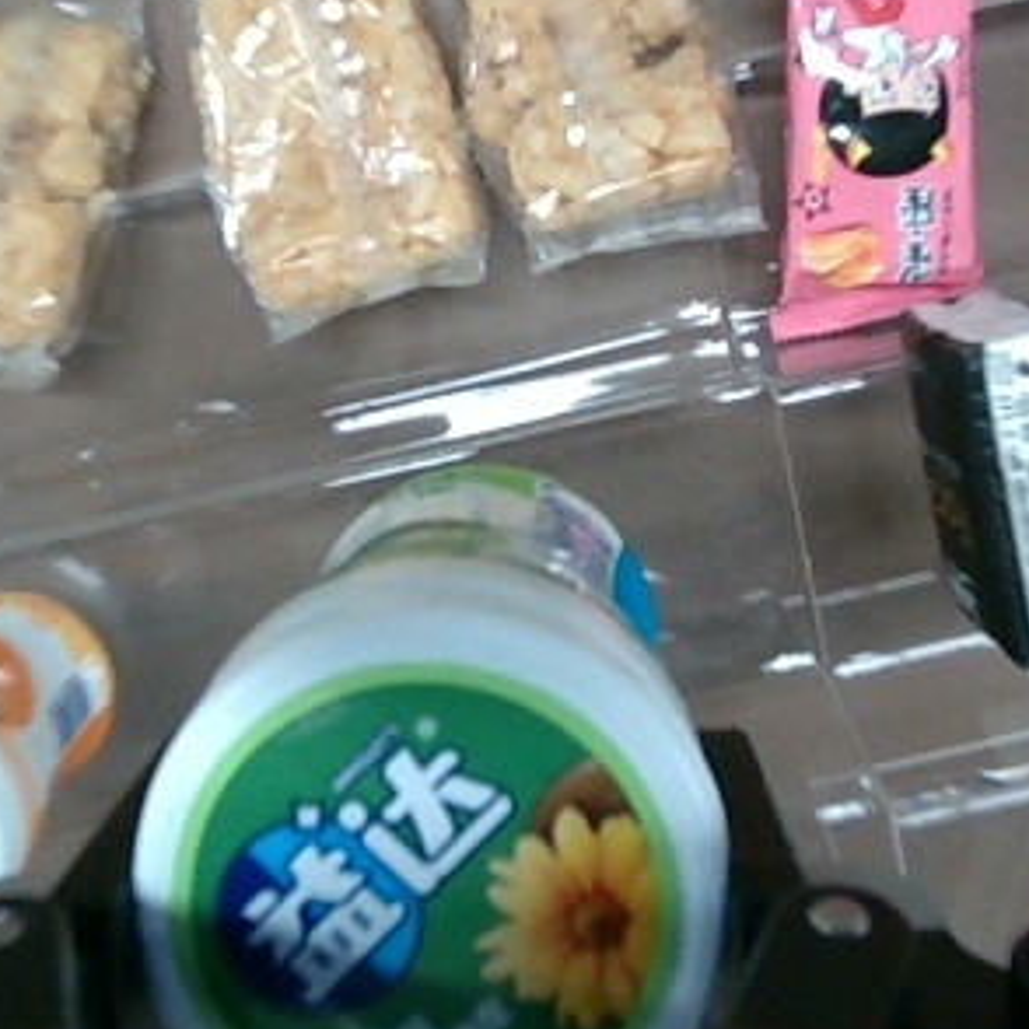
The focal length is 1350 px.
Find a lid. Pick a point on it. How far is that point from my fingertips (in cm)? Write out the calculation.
Where the fingertips would meet: at (466, 780), depth ≈ 15.5 cm
Lid: at (432, 876), depth ≈ 12.1 cm
Forward = object depth - fingertip depth = 12.1 - 15.5 = -3.4 cm
Right of the fingertips ≈ -0.1 cm
Down from the fingertips ≈ -0.3 cm
Straight-line distance = sqrt(forward^2 + right^2 + down^2) = sqrt((-3.4)^2 + (-0.1)^2 + (-0.3)^2) = 3.4 cm
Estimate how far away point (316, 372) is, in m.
0.417
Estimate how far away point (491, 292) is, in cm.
41.5
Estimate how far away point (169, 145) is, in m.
0.407
